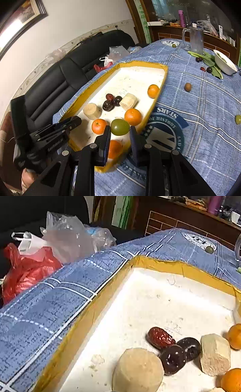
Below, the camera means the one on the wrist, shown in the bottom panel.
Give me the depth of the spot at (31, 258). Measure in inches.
25.1 inches
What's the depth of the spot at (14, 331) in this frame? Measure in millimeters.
169 millimeters
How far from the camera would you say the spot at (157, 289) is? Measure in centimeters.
30.7 centimeters
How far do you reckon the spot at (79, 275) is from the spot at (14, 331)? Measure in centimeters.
12.9 centimeters
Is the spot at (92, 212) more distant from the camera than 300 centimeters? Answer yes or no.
no
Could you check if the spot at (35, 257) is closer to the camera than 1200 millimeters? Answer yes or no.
yes
